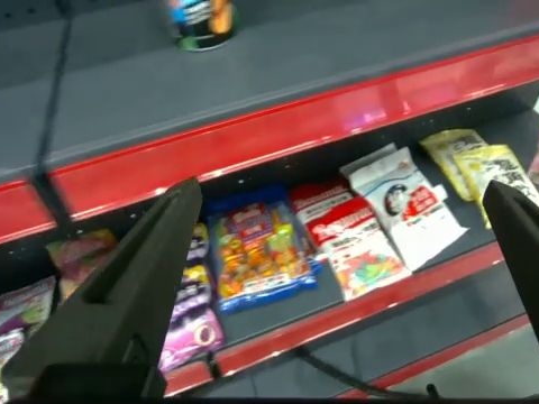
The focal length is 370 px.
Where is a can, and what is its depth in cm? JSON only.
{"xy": [201, 18], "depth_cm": 33.7}
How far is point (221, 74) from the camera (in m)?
0.325
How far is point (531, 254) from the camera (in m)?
0.099
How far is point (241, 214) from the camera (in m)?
0.705
